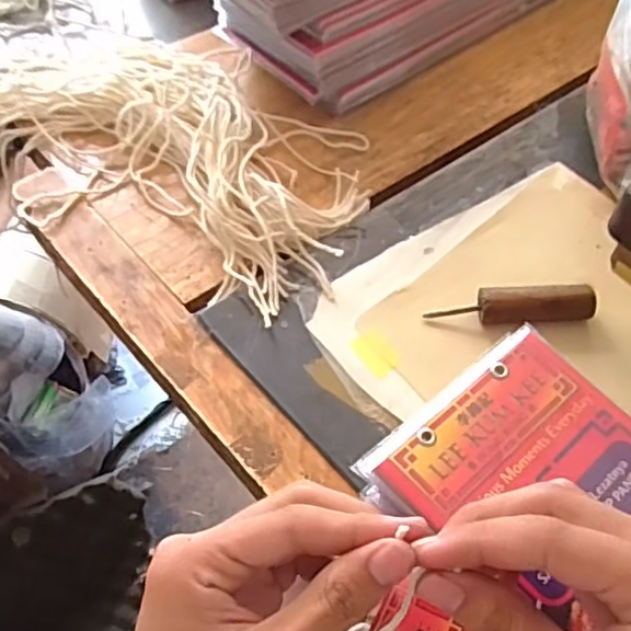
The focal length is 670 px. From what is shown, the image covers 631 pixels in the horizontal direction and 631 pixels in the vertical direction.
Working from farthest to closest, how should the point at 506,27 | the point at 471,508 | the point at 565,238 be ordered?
the point at 506,27
the point at 565,238
the point at 471,508

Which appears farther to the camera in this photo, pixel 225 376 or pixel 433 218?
pixel 433 218

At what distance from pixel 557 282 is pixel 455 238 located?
70 mm

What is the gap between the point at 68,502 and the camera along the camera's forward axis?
3.477ft

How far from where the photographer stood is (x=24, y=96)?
0.500 metres

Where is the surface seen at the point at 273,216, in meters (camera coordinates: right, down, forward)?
(-0.023, -0.057, 0.424)

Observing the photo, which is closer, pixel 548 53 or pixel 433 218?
pixel 433 218

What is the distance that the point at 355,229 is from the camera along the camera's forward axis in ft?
1.436

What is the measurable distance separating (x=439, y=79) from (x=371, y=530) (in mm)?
423

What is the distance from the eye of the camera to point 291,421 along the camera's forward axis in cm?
35.4

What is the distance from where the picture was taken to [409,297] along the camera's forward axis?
40.3 centimetres

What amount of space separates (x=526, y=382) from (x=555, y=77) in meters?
0.335

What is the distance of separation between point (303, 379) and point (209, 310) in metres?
0.072

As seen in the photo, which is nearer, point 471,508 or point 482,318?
point 471,508

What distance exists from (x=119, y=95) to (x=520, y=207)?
0.907ft

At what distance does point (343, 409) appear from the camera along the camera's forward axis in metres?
0.355

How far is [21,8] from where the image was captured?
0.620 meters

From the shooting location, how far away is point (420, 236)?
1.426 ft

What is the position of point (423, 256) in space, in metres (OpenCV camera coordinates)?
(0.069, -0.034, 0.424)

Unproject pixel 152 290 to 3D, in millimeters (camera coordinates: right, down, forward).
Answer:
(-94, -11, 412)

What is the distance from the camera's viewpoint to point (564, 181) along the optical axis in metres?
0.460

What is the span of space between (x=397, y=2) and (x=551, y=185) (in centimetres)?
16.8

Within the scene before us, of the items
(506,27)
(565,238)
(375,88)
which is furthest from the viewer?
(506,27)
